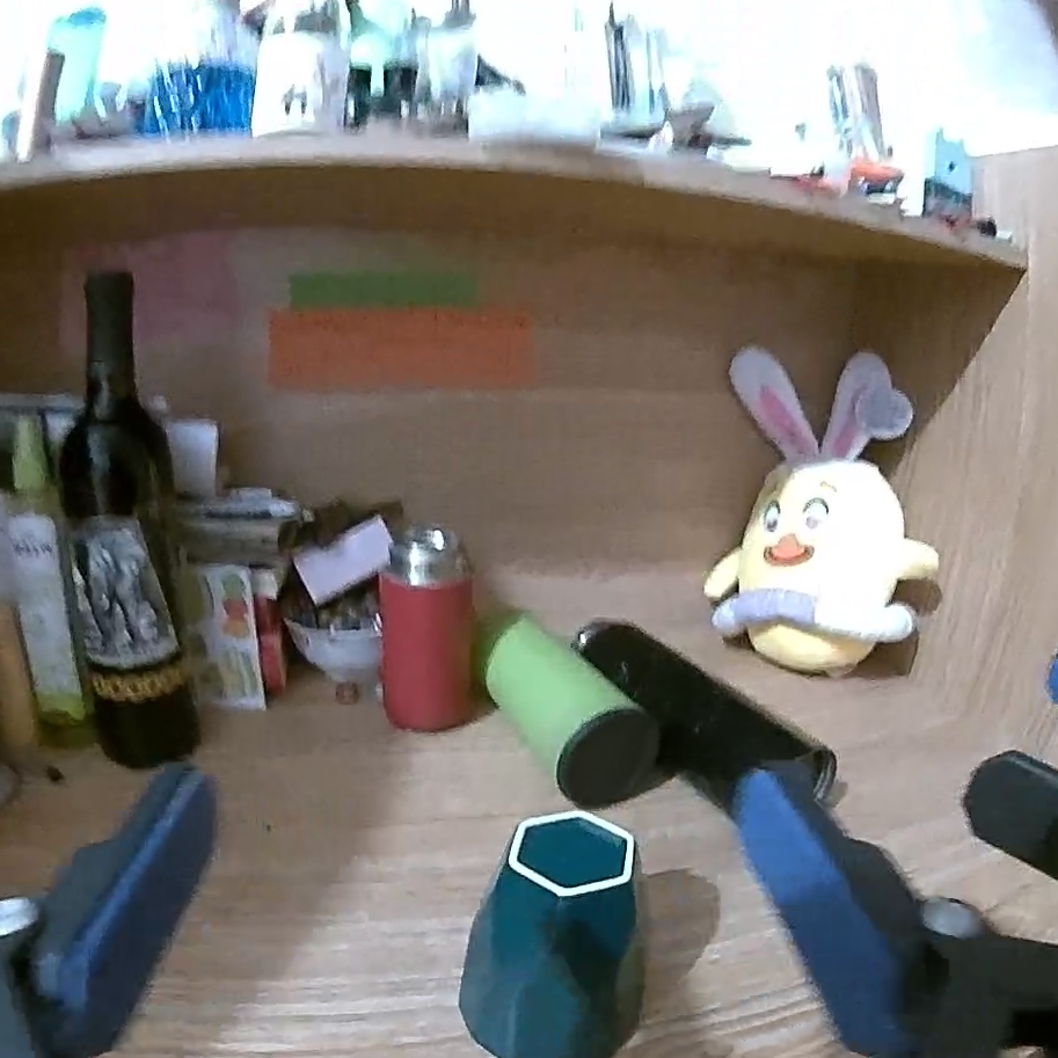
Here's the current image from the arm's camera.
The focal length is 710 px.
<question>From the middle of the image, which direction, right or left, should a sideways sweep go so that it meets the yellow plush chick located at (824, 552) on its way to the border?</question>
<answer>Right</answer>
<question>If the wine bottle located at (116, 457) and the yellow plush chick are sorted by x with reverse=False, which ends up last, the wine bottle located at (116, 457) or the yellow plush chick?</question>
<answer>The yellow plush chick</answer>
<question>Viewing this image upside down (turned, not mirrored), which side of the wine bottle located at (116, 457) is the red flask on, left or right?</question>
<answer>Left</answer>
